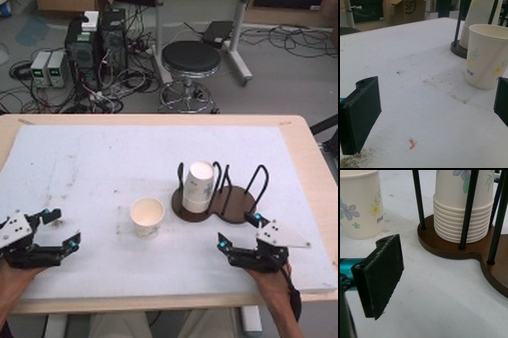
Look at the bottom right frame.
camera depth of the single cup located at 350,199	19.1 cm
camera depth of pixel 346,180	17.7 cm
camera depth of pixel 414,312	13.9 cm
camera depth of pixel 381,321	13.7 cm
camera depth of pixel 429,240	19.9 cm
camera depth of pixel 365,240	22.8 cm
